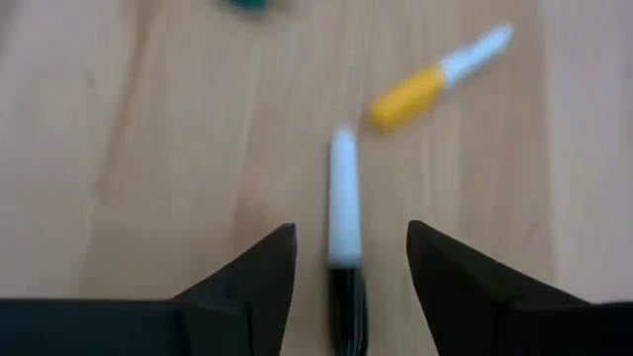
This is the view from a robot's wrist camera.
| tool tip to the yellow-capped marker near (434, 81) | 85 mm |
| the black cap near (347, 309) from gripper fingertips | 30 mm |
